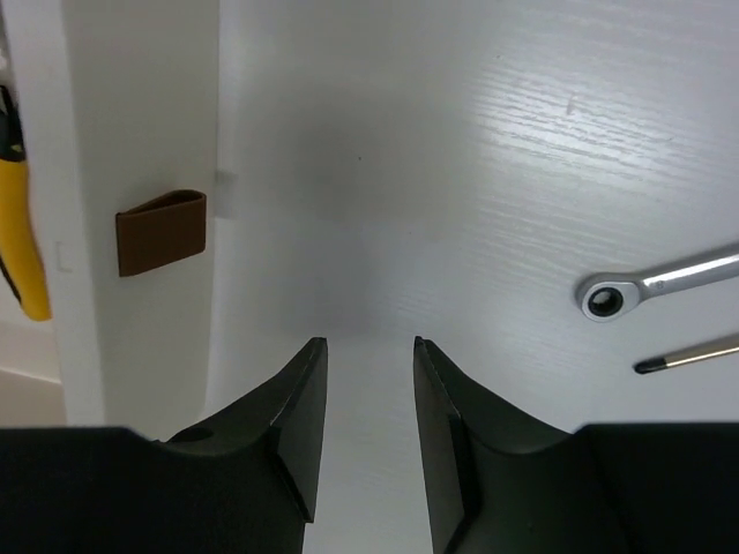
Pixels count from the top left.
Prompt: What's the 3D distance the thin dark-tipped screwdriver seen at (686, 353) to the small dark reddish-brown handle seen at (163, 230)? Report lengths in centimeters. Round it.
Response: 20 cm

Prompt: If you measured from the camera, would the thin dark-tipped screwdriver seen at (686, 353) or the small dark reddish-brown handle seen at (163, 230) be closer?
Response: The small dark reddish-brown handle

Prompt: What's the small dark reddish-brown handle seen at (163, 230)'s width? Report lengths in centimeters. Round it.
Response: 2 cm

